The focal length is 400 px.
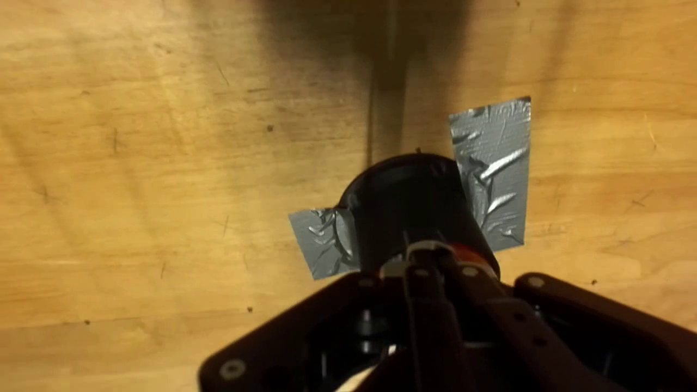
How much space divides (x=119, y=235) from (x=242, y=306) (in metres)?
0.110

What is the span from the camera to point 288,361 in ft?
0.280

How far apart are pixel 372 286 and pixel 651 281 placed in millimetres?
346

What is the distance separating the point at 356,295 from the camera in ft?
0.362

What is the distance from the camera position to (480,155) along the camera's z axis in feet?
0.827

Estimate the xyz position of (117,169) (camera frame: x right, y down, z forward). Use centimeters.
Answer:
(-14.2, -1.7, 24.3)

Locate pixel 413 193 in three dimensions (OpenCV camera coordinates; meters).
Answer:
(0.036, -0.003, 0.232)

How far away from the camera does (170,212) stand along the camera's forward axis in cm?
26.6

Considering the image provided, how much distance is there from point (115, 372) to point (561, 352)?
42.7 centimetres

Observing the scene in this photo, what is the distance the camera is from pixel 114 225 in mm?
270

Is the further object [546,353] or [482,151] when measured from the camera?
[482,151]

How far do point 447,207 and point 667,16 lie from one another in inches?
5.89

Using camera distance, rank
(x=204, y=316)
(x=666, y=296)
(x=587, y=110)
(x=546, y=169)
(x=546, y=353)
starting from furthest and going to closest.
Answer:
(x=666, y=296) > (x=204, y=316) > (x=546, y=169) > (x=587, y=110) > (x=546, y=353)

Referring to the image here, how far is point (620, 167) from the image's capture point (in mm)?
267

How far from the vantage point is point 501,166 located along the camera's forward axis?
25.8cm

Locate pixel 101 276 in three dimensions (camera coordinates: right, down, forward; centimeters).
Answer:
(-18.7, 5.9, 29.9)

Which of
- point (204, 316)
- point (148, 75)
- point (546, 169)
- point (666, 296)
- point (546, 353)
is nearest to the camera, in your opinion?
point (546, 353)

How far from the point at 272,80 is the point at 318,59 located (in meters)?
0.027

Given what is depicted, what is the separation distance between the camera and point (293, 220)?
0.902 ft

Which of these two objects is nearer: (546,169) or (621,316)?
(621,316)

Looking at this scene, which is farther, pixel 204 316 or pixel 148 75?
pixel 204 316

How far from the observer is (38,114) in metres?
0.218

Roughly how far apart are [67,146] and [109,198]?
0.132 ft
